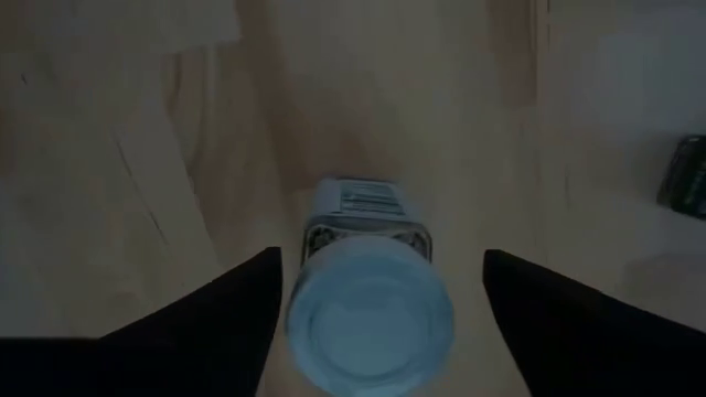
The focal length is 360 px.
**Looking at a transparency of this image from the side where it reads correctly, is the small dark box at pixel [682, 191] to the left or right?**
right

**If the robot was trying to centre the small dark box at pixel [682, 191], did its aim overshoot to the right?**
no

